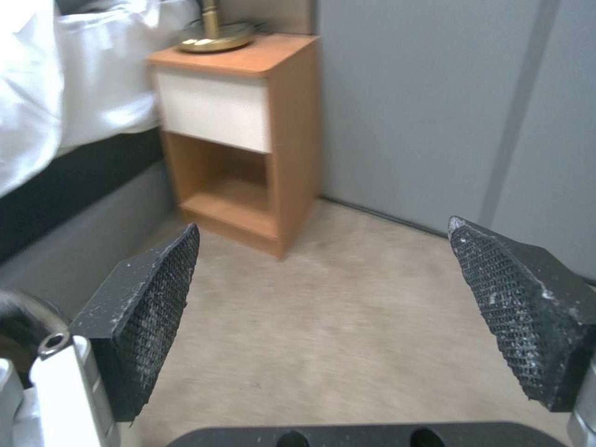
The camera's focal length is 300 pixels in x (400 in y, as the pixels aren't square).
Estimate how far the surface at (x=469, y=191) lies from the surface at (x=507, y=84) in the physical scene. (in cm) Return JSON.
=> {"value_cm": 21.3}
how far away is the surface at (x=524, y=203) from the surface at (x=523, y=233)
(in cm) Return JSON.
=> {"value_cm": 7.1}
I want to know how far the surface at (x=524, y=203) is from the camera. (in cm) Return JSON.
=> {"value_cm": 73.6}
